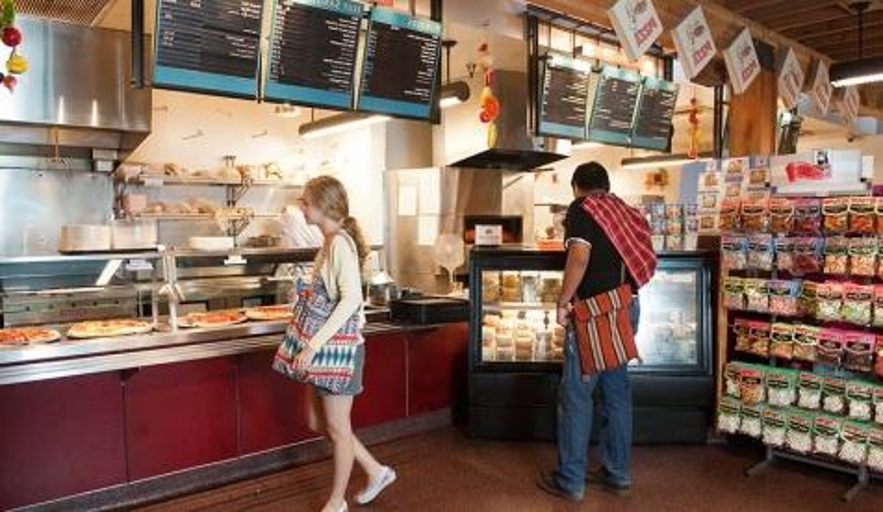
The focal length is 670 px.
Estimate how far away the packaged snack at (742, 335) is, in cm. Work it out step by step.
Edges: (741, 318), (740, 351)
Real size ≈ 20.6 cm
Size in the image = √((741 − 740)² + (351 − 318)²) = 33 px
Depth = focal length × real size ÷ size in the image = 670 × 20.6 ÷ 33 = 418.2 cm
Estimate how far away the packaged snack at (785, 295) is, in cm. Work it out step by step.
Edges: (785, 280), (785, 315)
Real size ≈ 20.8 cm
Size in the image = 315 − 280 = 35 px
Depth = focal length × real size ÷ size in the image = 670 × 20.8 ÷ 35 = 398.2 cm
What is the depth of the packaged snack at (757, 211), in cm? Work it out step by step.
Edges: (756, 194), (756, 232)
Real size ≈ 23.0 cm
Size in the image = 232 − 194 = 38 px
Depth = focal length × real size ÷ size in the image = 670 × 23.0 ÷ 38 = 405.5 cm
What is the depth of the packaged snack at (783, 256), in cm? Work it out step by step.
Edges: (784, 236), (784, 272)
Real size ≈ 21.2 cm
Size in the image = 272 − 236 = 36 px
Depth = focal length × real size ÷ size in the image = 670 × 21.2 ÷ 36 = 394.6 cm
